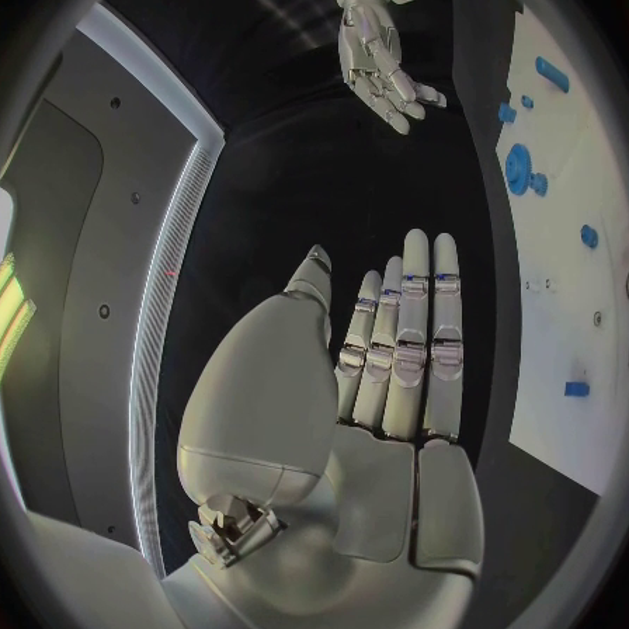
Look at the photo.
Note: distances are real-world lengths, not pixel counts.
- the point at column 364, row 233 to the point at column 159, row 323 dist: 132 cm
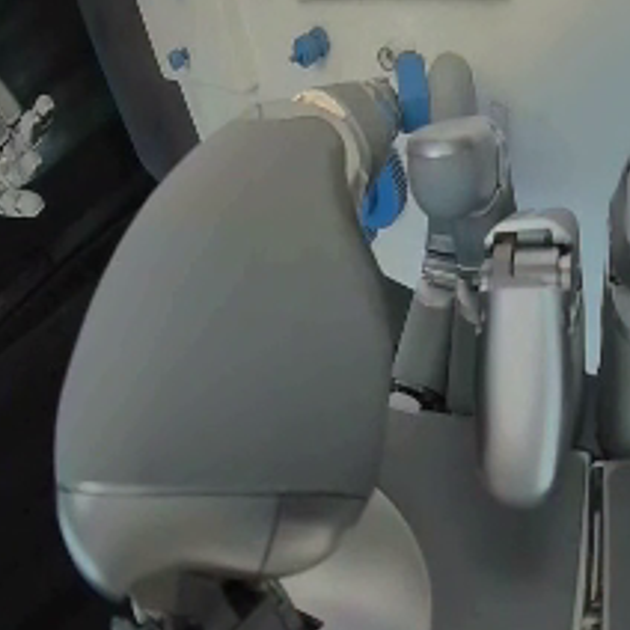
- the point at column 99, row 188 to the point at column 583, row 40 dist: 138 cm
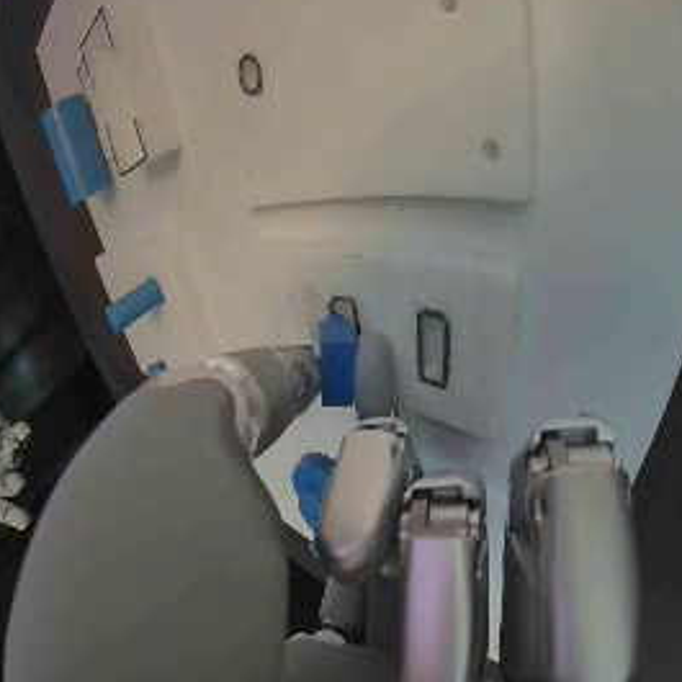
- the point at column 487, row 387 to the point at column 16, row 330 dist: 127 cm
